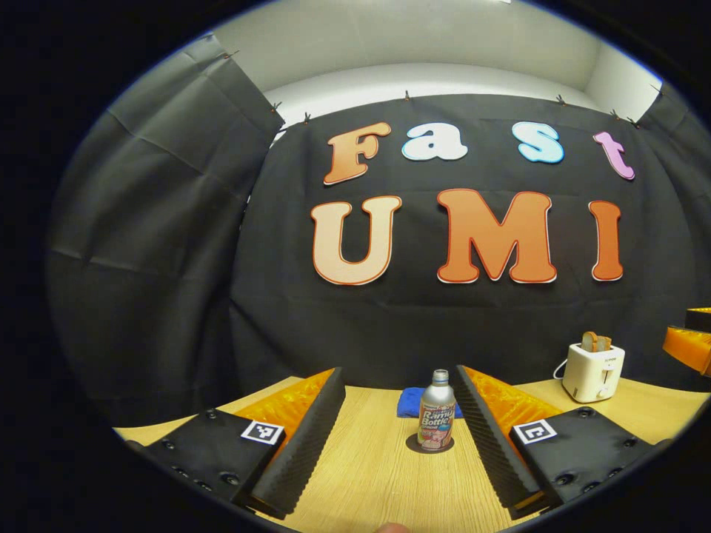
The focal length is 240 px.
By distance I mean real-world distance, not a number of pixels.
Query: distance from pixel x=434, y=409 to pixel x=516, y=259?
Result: Straight line: 49.0 cm.
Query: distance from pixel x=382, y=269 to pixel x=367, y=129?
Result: Straight line: 70.7 cm.
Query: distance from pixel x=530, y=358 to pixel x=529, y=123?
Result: Straight line: 105.4 cm.
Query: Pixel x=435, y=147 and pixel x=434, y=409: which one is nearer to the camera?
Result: Pixel x=434, y=409, it seems.
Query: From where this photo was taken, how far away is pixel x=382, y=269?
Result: 66.3 cm.
